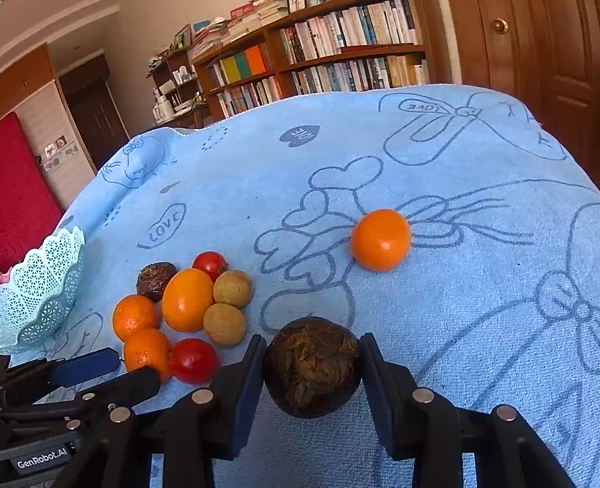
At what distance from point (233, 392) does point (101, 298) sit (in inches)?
10.34

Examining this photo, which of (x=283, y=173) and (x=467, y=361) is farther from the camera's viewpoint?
(x=283, y=173)

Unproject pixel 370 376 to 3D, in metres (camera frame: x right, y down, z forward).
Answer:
(0.025, 0.047, 0.092)

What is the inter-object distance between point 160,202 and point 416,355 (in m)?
0.377

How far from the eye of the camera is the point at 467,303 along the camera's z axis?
13.9 centimetres

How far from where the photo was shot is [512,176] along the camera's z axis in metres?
0.209

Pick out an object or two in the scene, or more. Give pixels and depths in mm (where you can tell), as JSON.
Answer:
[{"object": "lone orange", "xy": [380, 239], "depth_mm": 164}, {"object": "basket", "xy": [37, 297]}]

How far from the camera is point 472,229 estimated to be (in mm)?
180

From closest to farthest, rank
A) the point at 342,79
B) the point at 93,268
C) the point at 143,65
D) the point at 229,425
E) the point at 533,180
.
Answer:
the point at 229,425, the point at 533,180, the point at 93,268, the point at 342,79, the point at 143,65

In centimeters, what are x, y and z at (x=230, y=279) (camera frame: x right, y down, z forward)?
(-4.5, 2.3, 18.1)

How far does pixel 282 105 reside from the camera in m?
0.508

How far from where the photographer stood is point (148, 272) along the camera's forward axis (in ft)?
0.722

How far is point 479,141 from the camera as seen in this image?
0.260 meters

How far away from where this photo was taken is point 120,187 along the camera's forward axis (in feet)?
1.429

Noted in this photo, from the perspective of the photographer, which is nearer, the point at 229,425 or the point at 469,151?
the point at 229,425

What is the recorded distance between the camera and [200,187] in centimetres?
36.4

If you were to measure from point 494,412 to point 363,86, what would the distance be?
1.358 metres

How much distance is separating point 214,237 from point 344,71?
1234mm
